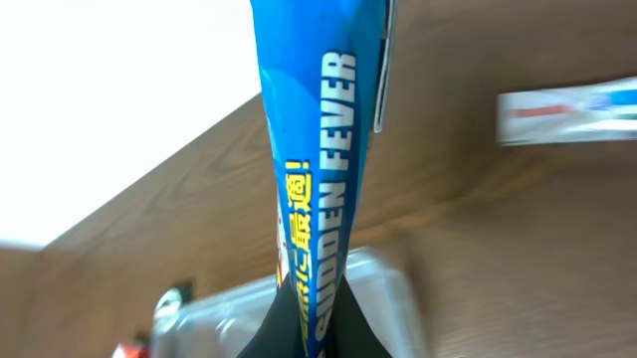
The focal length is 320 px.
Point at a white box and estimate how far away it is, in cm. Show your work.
Location: (567, 107)
Edges: (565, 87), (567, 142)
Apparent size = √((567 - 565)² + (142 - 87)²) = 55 px
Physical size ≈ 5.2 cm
Distance from the camera = focal length × physical size / apparent size = 320 × 5.2 / 55 = 30.3 cm
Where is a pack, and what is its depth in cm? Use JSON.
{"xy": [318, 169], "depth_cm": 6.1}
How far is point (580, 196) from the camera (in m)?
0.30
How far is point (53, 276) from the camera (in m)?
0.83
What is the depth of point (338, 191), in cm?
6.3
